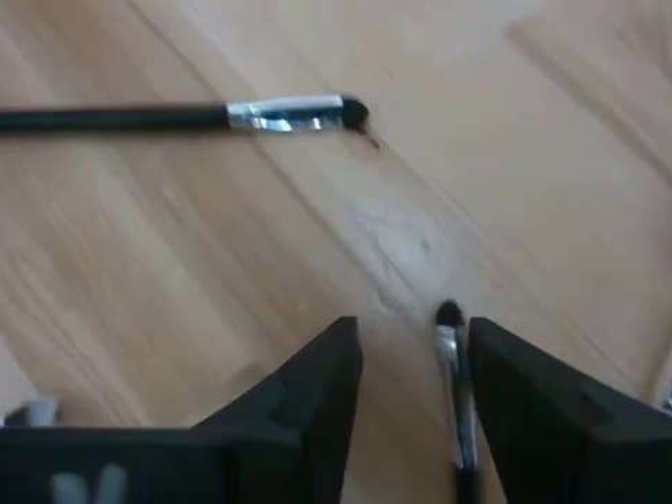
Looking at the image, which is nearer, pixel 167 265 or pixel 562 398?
pixel 562 398

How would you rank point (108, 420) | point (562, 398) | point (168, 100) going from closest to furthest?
1. point (562, 398)
2. point (108, 420)
3. point (168, 100)

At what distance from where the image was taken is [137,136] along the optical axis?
121mm

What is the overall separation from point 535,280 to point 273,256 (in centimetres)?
6.3

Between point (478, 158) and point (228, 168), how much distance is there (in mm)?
64

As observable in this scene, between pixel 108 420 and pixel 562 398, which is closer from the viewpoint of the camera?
pixel 562 398

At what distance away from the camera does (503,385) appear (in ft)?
0.26

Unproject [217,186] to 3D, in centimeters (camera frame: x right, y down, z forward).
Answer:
(-3.0, -1.6, 11.6)

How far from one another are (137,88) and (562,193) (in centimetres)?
11.5

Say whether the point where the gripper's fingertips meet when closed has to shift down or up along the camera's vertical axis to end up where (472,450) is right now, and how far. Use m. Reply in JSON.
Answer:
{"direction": "down", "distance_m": 0.027}

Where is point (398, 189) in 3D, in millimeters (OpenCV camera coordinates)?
(16, -16, 113)

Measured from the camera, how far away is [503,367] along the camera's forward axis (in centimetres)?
8.0

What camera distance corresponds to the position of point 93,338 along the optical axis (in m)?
0.10

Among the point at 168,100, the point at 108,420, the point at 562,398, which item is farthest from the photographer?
the point at 168,100

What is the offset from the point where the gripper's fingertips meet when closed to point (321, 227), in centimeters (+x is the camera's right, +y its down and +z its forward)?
(-2.2, -2.5, 0.4)

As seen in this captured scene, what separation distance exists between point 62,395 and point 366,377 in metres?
0.07

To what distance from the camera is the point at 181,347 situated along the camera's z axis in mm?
104

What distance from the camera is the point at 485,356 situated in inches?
3.48

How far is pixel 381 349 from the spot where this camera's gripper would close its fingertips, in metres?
0.009

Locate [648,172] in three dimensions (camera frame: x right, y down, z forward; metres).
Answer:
(0.082, -0.021, 0.113)

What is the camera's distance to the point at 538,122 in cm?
11.7

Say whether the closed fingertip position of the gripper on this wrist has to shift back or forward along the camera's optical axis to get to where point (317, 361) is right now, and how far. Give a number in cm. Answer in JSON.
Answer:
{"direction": "back", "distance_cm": 2.8}

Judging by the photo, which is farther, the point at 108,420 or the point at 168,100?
the point at 168,100

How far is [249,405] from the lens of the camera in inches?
2.56

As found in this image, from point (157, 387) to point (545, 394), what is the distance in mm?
80

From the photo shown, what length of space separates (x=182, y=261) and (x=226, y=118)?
39 millimetres

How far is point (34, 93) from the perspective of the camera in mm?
126
